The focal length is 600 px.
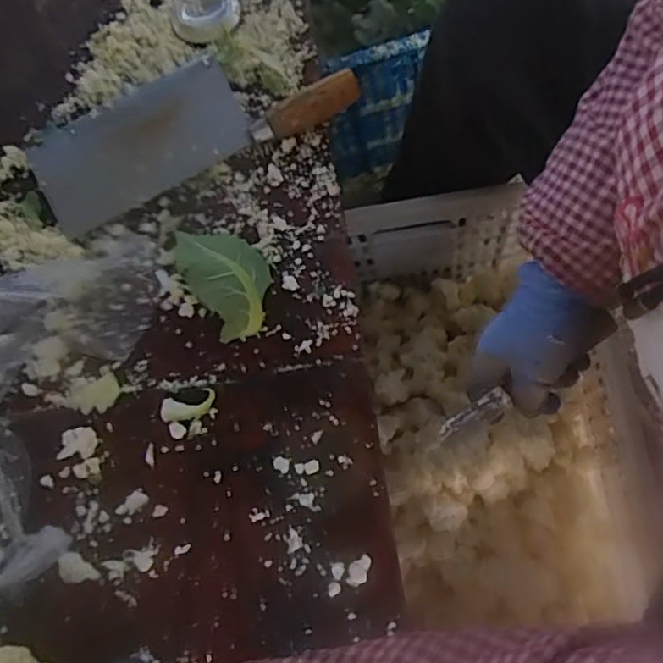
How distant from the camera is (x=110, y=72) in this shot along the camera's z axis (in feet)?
1.858

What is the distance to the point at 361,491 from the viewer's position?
1.442ft

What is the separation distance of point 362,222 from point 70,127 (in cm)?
27.3

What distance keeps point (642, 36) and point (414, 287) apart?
1.493 ft

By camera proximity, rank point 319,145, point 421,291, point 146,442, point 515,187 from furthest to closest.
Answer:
point 421,291 → point 515,187 → point 319,145 → point 146,442

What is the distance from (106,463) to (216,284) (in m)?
0.160

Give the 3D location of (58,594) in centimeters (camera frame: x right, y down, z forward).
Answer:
(-19.6, 19.4, 45.4)

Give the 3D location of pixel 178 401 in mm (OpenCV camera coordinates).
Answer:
(-114, 55, 472)

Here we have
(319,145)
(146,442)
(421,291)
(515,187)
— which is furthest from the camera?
(421,291)

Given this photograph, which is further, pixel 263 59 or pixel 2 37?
pixel 2 37

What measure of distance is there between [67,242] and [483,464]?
432 mm

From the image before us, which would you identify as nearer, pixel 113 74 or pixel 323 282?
pixel 323 282

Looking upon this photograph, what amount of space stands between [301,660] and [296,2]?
541 mm

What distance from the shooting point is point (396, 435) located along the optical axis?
0.661 meters

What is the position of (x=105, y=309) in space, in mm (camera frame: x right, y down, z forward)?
(-180, -16, 512)

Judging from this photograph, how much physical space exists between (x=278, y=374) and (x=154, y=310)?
0.119 m

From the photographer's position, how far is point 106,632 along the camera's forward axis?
442 mm

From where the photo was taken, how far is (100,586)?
451 millimetres

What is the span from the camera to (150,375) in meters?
0.491

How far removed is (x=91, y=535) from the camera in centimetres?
46.2

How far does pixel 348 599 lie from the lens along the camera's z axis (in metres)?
0.421

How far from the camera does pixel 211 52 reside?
0.555 meters

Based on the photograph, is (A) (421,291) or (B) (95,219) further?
(A) (421,291)
